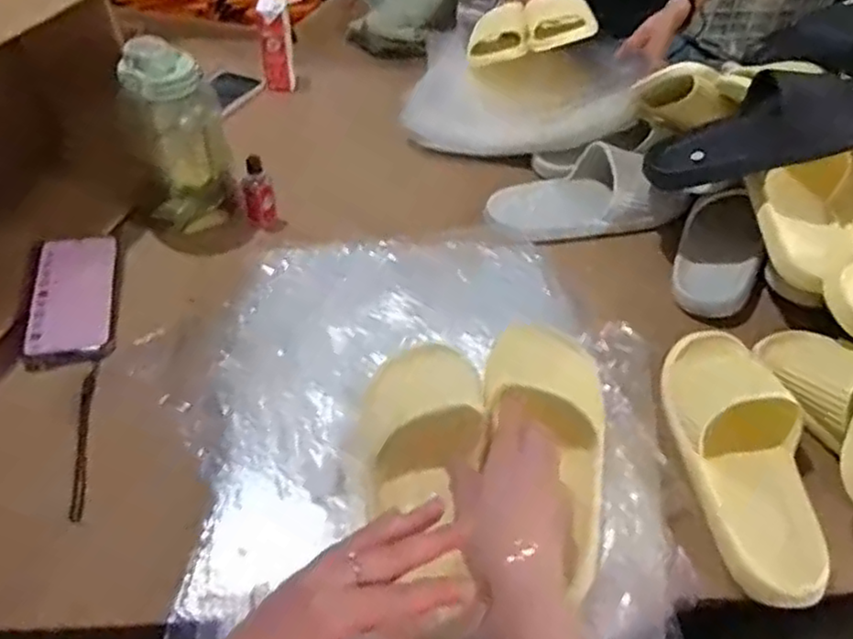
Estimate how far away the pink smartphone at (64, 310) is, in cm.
71.0
